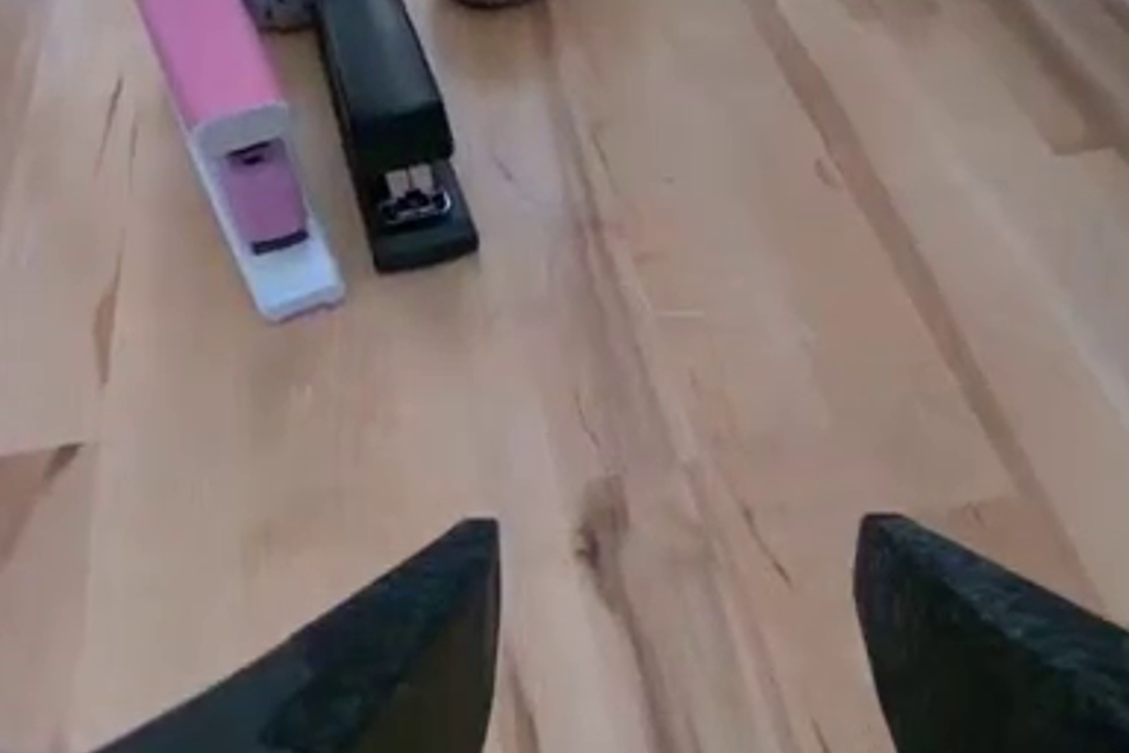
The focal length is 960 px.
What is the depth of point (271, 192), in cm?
29.5
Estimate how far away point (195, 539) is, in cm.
26.5
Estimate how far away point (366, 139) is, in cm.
29.3
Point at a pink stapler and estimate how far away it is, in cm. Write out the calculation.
Pixel: (219, 77)
Endpoints: (193, 154), (290, 120)
Apparent size = √((290 - 193)² + (154 - 120)²) = 103 px
Actual size ≈ 2.8 cm
Depth = focal length × actual size / apparent size = 960 × 2.8 / 103 = 26.1 cm
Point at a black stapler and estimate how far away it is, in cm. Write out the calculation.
Pixel: (389, 107)
Endpoints: (339, 121), (439, 95)
Apparent size = √((439 - 339)² + (121 - 95)²) = 103 px
Actual size ≈ 3.1 cm
Depth = focal length × actual size / apparent size = 960 × 3.1 / 103 = 28.9 cm
